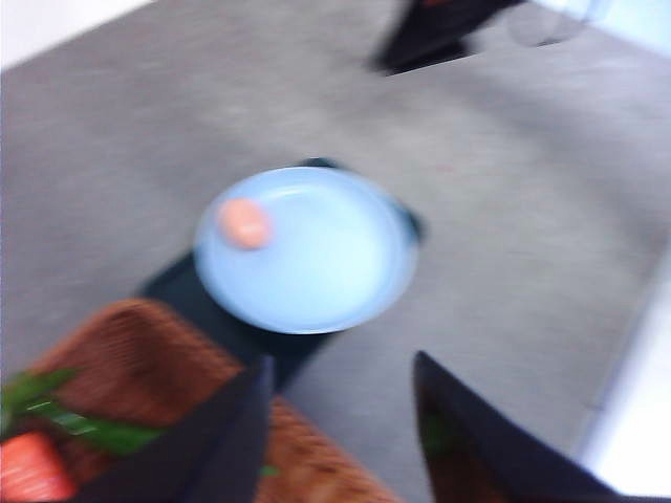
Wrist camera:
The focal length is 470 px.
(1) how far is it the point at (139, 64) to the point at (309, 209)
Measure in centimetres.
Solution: Approximately 35cm.
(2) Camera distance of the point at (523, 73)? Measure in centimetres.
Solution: Close to 71cm.
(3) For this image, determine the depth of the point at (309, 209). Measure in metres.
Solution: Roughly 0.53m.
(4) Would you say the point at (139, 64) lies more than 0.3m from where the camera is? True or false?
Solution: True.
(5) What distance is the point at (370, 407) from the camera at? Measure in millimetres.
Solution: 413mm or so.
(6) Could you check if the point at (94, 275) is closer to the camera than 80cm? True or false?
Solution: True.
